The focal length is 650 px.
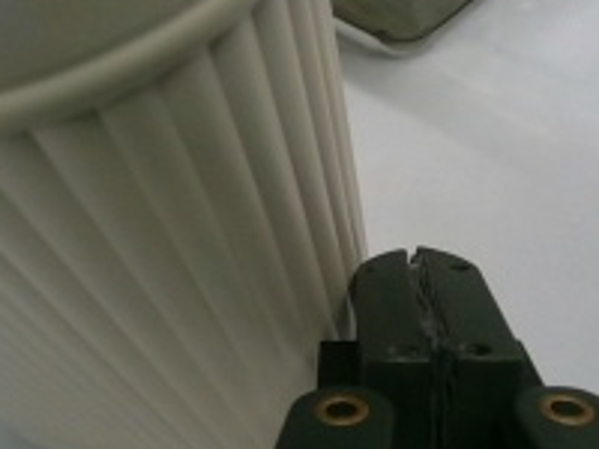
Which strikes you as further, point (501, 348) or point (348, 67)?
point (348, 67)

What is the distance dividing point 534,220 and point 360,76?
0.08 meters

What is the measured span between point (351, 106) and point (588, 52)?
7.6 centimetres

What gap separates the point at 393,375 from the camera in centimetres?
7.6

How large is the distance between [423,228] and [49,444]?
0.346 feet

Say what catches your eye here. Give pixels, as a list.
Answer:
- cream bottle (67,208)

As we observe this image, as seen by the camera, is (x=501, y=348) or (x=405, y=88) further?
(x=405, y=88)

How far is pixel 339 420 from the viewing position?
0.07 metres

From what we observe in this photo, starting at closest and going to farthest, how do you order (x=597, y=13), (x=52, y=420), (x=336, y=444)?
1. (x=336, y=444)
2. (x=52, y=420)
3. (x=597, y=13)

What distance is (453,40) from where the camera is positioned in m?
0.21

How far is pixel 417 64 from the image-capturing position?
211 mm

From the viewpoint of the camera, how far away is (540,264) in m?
0.16

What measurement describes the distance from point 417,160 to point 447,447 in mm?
123

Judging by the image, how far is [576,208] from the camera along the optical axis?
16.8 cm

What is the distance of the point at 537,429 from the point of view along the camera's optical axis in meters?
0.06

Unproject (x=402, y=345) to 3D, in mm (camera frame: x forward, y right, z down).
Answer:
(79, 13, 15)

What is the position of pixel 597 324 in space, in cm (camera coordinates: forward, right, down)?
(14.8, 7.1, 2.4)

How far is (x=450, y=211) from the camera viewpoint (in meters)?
0.17
